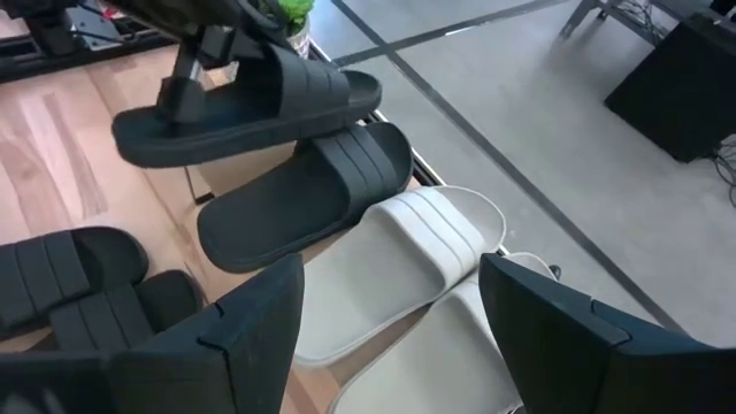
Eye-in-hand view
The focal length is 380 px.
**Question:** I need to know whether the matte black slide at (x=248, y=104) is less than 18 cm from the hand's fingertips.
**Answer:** no

